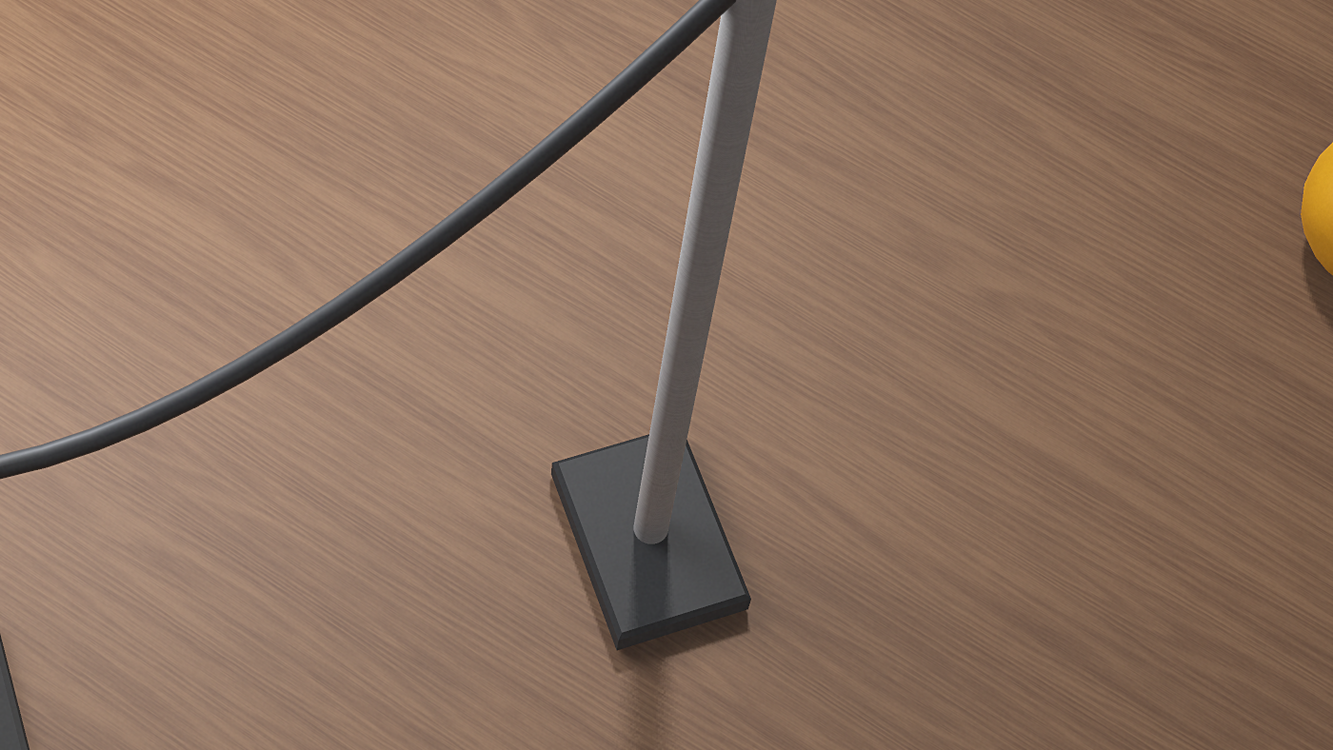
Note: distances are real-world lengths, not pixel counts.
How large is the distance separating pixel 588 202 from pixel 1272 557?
32.4 cm

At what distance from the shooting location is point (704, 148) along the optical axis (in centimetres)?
68.4

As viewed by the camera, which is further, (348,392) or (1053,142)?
(1053,142)

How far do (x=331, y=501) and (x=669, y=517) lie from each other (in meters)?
0.139

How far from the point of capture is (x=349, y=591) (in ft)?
3.049

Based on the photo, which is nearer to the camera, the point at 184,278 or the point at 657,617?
the point at 657,617

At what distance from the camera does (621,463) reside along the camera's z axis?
3.110 feet

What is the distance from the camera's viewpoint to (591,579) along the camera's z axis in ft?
3.065

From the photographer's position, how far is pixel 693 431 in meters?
0.974

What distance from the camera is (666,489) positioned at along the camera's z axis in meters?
0.887

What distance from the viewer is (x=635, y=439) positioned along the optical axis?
0.955 m

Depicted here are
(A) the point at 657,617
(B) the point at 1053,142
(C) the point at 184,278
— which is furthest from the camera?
(B) the point at 1053,142

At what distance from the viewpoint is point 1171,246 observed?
1035mm

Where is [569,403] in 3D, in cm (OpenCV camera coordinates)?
(-4.0, 1.2, 97.5)

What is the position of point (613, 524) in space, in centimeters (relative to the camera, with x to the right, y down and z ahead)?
(-2.1, 6.0, 93.5)

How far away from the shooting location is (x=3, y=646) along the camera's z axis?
2.965ft

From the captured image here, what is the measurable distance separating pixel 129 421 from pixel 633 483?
28.1 cm

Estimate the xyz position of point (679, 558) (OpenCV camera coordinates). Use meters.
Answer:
(0.005, 0.072, 0.931)

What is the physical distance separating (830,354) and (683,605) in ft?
0.455

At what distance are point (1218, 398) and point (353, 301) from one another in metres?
0.453

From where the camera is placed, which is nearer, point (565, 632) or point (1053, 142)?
point (565, 632)

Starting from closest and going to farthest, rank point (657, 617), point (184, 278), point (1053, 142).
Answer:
point (657, 617)
point (184, 278)
point (1053, 142)

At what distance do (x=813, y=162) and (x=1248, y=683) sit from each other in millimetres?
291
